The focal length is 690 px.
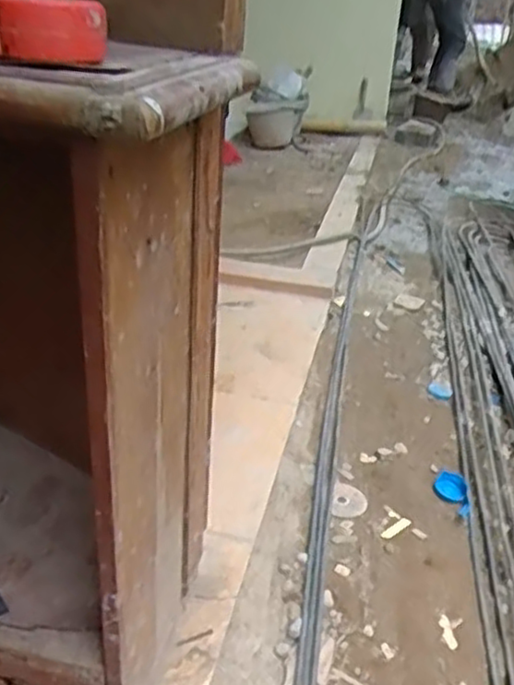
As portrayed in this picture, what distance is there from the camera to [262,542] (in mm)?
995

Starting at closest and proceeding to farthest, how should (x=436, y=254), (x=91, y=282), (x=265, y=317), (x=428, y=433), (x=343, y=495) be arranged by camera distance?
(x=91, y=282)
(x=343, y=495)
(x=428, y=433)
(x=265, y=317)
(x=436, y=254)

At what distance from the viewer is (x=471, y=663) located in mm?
871

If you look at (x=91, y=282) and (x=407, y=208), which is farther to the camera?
(x=407, y=208)

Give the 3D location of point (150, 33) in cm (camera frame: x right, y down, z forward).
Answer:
(-8.9, -25.9, 59.7)

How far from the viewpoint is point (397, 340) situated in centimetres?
166.6

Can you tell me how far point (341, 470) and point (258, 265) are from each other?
84.8 centimetres

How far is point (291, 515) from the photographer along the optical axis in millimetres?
1066

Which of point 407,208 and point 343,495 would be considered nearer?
point 343,495

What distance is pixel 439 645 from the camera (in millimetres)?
890

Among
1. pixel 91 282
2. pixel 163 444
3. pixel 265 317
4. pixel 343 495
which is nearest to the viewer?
pixel 91 282

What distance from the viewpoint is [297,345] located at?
1.573 meters

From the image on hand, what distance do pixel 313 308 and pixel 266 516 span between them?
0.794 meters

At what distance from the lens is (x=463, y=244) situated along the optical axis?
7.667ft

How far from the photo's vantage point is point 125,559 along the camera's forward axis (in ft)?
2.026

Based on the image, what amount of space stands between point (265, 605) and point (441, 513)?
0.376 m

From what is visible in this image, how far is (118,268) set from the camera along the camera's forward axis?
48.8 centimetres

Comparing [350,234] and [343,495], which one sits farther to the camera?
[350,234]

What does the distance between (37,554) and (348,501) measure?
53.5 centimetres

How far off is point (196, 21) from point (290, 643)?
725 millimetres

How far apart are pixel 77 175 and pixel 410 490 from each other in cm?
90.9

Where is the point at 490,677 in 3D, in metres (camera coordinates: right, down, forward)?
(0.302, 0.432, 0.859)

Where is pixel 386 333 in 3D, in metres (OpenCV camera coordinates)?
(0.319, -0.022, 1.698)
